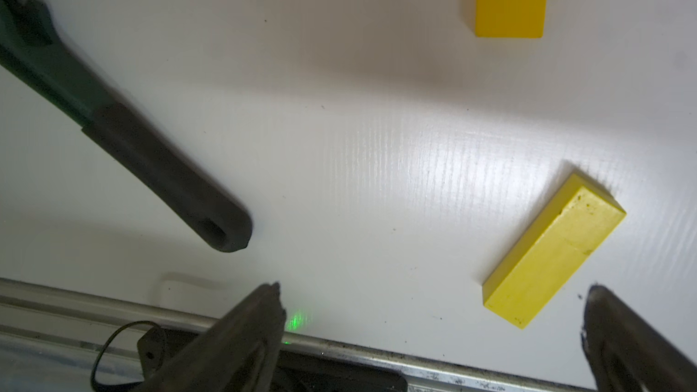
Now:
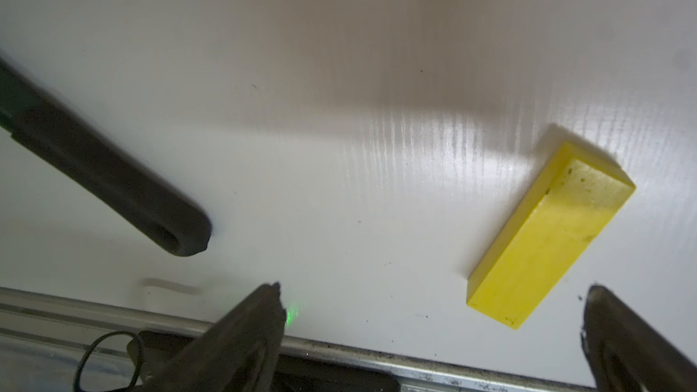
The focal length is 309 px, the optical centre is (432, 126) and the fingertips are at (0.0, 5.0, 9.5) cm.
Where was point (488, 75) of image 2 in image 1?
[520, 118]
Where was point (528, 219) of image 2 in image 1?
[543, 234]
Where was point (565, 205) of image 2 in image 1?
[573, 224]
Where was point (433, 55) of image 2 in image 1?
[478, 98]
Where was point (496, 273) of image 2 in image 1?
[511, 278]
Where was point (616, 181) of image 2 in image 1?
[612, 208]
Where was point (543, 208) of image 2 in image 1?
[555, 226]
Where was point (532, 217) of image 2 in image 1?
[546, 232]
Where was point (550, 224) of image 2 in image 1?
[559, 239]
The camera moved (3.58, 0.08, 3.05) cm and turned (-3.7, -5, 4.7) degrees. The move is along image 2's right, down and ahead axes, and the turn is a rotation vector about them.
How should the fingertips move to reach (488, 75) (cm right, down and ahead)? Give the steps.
Same point in image 1: (520, 118)
Lens distortion: small
Corrected for the turn = (520, 118) rotated by (3.7, 5, -4.7) degrees = (549, 89)
Disparity in x = 549 − 488 = 61 px
Pixels from centre = 549 − 432 = 117 px
Depth = (focal length × move right − pixels from centre × move ahead) ÷ disparity = (309 × 3.58 − 117 × 3.05) ÷ 61 = (1106.22 − 356.85) ÷ 61 = 749.37 ÷ 61 = 12.3 cm
Right of the camera = (x − centre x) × depth ÷ focal length = (488 − 432) × 12.3 ÷ 309 = 2.2 cm
Down from the camera = (y − centre y) × depth ÷ focal length = (75 − 126) × 12.3 ÷ 309 = -2.0 cm
From the fingertips = (right, down, depth) − fingertips = (2.2, -2.0, 12.3) − (0.0, 5.0, 9.5) = (2.2, -7.0, 2.8) cm
Between the fingers? no
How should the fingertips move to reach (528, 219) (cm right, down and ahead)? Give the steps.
Same point in image 1: (543, 234)
Lens distortion: small
Corrected for the turn = (543, 234) rotated by (3.7, 5, -4.7) degrees = (580, 205)
Disparity in x = 580 − 528 = 52 px
Pixels from centre = 580 − 432 = 148 px
Depth = (focal length × move right − pixels from centre × move ahead) ÷ disparity = (309 × 3.58 − 148 × 3.05) ÷ 52 = (1106.22 − 451.4) ÷ 52 = 654.82 ÷ 52 = 12.6 cm
Right of the camera ≈ 3.9 cm
Down from the camera ≈ 3.6 cm
From the fingertips = (right, down, depth) − fingertips = (3.9, 3.6, 12.6) − (0.0, 5.0, 9.5) = (3.9, -1.4, 3.1) cm
Between the fingers? no
